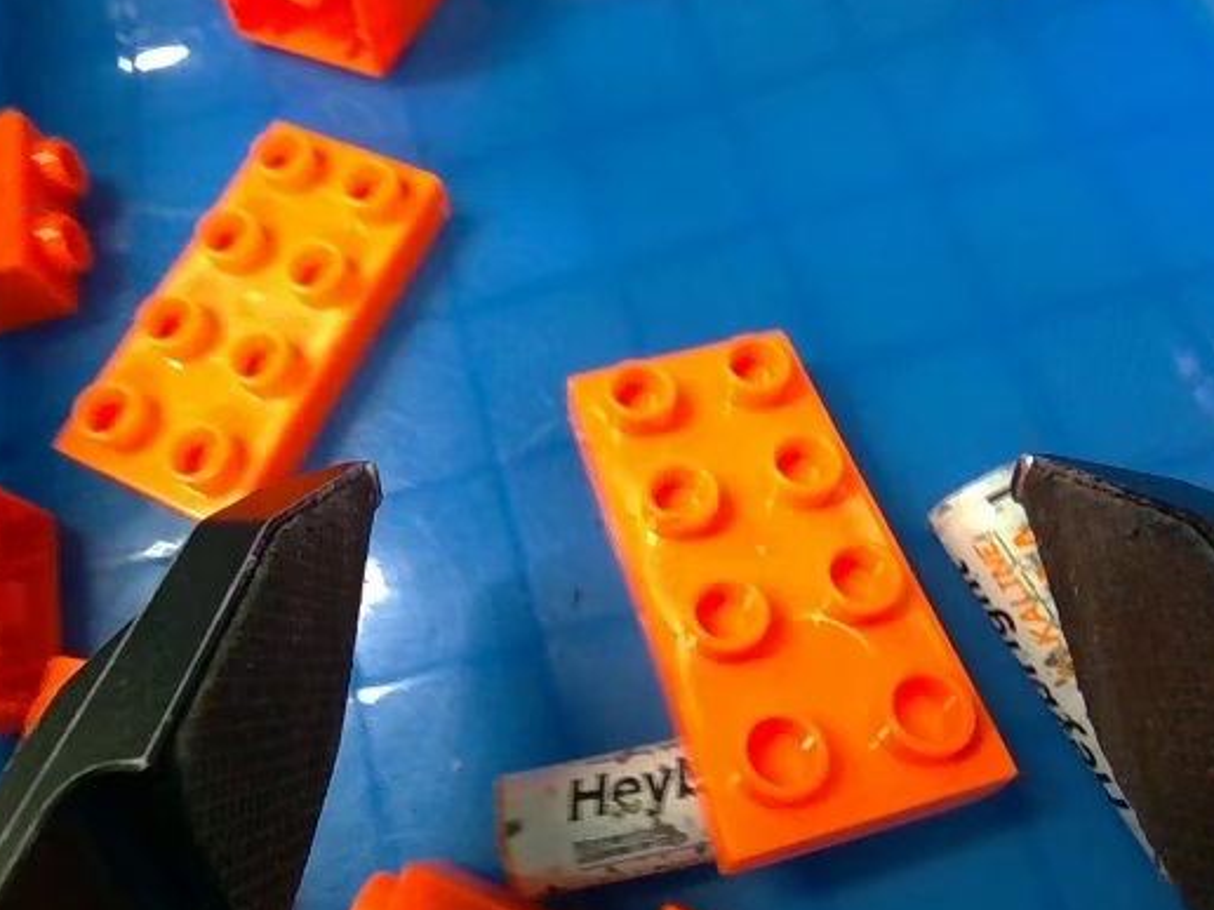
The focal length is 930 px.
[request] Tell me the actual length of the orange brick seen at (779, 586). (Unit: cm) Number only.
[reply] 6.3
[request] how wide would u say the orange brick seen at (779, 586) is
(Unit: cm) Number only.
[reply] 3.2
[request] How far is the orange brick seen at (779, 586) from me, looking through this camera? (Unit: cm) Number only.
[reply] 11.0
